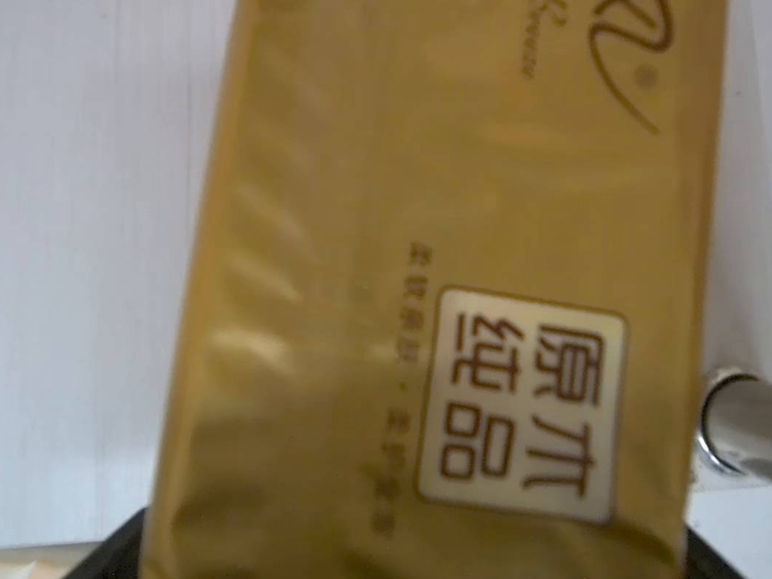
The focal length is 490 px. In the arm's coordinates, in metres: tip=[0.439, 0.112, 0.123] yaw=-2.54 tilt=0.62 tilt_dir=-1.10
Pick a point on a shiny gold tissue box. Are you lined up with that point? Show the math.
Shiny gold tissue box: pixel (437, 282)
Going straight down, the gripper lands at: (372, 472)
Error right in the picture ~ 0.003 m
Error up in the picture ~ 0.043 m
Picture right, in the arm's axes = (cos(yaw), sin(yaw)) = (cos(-2.54), sin(-2.54)) = (-0.824, -0.566)
Picture up, in the arm's axes = (-sin(yaw), cos(yaw)) = (0.566, -0.824)
Move = error right * picture right + error up * picture up = 0.003 * (-0.824, -0.566) + 0.043 * (0.566, -0.824) = (0.022, -0.037) m
Target = tip + move = (0.439, 0.112) + (0.022, -0.037) = (0.461, 0.075) m
Length of the move = sqrt(0.022**2 + (-0.037)**2) = 0.043 m
Lined up (within 0.02 m)? 0.043 >= 0.02, so no
